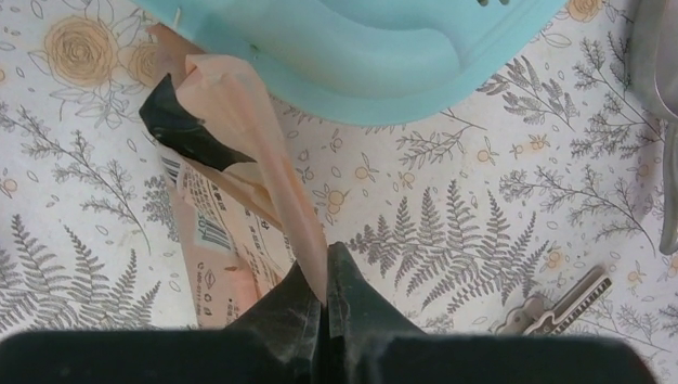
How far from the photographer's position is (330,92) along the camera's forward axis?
0.203m

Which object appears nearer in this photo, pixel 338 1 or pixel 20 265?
pixel 338 1

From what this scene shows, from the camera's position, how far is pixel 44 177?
0.281 m

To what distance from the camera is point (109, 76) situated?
0.273 meters

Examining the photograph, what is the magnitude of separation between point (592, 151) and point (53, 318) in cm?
39.7

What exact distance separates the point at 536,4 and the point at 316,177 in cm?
16.4

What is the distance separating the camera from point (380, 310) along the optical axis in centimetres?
8.9

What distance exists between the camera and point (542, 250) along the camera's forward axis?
363mm

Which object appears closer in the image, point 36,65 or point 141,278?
point 36,65

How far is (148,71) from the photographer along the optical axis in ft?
0.908

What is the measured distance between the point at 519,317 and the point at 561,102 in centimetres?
16.8

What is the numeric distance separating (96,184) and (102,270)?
0.058 m

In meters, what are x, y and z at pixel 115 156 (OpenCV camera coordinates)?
(-0.139, -0.022, 0.286)

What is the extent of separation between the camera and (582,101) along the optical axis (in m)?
0.336

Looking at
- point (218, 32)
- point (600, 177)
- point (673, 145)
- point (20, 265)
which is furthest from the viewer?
point (600, 177)

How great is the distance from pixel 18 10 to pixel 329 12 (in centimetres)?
19.6

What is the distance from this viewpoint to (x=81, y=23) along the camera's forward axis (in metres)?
0.263

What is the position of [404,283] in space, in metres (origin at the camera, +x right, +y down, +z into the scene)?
(0.048, 0.068, 0.348)

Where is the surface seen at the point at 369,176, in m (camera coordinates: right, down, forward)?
(0.021, -0.011, 0.321)

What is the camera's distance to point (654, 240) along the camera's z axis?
38.1 centimetres

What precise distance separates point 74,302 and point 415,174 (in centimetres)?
24.5

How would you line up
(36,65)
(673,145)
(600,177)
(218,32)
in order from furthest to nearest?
(600,177) > (673,145) > (36,65) > (218,32)

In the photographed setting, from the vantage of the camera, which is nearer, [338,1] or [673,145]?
[338,1]
